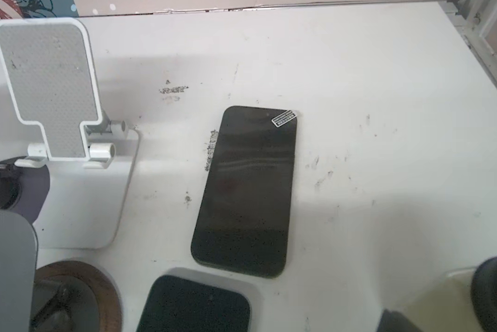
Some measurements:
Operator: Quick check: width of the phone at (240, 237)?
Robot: 7.1 centimeters.
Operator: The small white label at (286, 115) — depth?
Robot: 30.0 centimeters.
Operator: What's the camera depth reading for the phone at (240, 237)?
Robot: 23.8 centimeters.
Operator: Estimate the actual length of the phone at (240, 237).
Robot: 14.5 centimeters.
